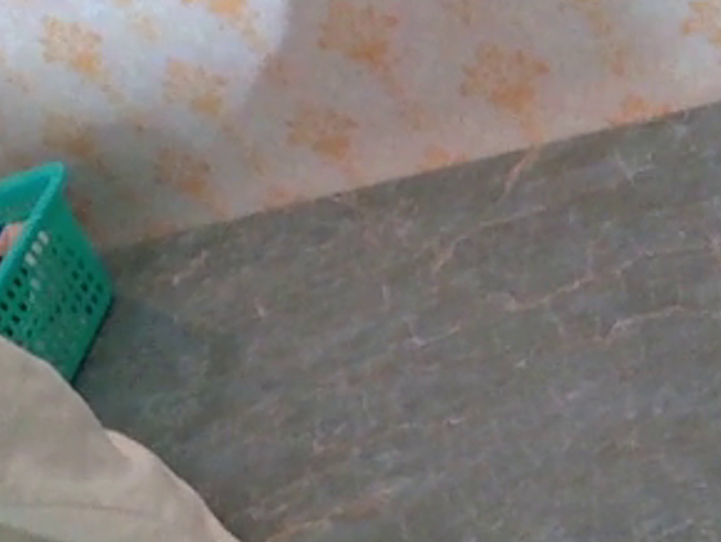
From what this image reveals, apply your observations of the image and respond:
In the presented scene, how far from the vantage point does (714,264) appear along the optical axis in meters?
0.46

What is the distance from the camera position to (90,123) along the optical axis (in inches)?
29.78

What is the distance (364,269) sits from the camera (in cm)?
61.4

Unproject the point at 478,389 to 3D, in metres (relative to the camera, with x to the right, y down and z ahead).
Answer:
(0.060, 0.060, 0.493)

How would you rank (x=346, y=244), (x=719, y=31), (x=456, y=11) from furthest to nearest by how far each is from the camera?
(x=346, y=244), (x=456, y=11), (x=719, y=31)

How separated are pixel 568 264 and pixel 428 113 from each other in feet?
0.57

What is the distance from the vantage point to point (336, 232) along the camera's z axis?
659 millimetres

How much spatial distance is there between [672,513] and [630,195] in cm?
19.8

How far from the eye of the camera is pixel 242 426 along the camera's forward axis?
1.895 ft

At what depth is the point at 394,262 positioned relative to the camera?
23.76 inches

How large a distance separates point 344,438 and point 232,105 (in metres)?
0.28

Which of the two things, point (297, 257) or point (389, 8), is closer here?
point (389, 8)

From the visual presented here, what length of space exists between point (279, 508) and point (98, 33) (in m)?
0.36

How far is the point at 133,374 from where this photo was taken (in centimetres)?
68.2

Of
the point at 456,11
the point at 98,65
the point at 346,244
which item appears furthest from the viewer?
the point at 98,65

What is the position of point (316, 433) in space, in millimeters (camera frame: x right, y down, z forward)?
(-24, 90, 538)

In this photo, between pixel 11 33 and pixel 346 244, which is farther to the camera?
pixel 11 33

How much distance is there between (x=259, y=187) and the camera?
744 millimetres

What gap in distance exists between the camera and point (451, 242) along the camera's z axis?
1.920 feet

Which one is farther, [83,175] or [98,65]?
[83,175]

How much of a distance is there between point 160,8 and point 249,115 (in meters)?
0.10

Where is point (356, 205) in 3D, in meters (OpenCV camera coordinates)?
(-0.002, -0.045, 0.668)

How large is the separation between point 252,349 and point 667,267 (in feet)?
0.89
